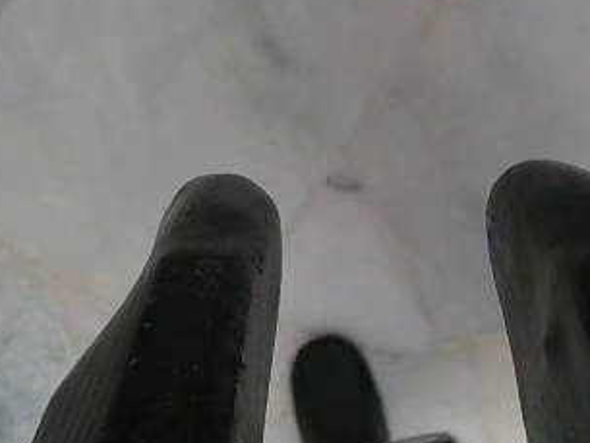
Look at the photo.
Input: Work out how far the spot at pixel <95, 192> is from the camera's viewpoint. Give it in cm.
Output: 66.8
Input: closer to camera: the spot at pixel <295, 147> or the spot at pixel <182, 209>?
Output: spot at pixel <182, 209>
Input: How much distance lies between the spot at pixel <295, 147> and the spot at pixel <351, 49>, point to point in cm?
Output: 9.7
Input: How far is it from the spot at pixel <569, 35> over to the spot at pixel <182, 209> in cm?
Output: 62.8
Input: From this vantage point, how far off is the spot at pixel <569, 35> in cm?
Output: 65.7
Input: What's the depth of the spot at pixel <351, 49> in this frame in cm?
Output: 66.3
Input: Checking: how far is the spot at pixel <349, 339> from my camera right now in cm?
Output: 65.8
